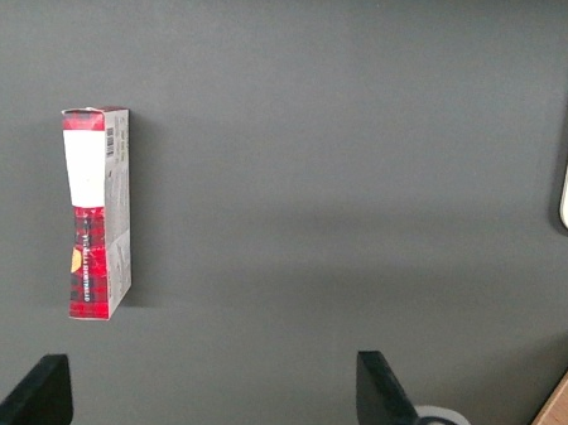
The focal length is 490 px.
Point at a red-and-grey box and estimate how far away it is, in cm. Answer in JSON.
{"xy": [97, 213], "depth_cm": 44.5}
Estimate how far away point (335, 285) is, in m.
0.561
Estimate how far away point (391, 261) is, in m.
0.555
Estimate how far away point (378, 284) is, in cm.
56.0
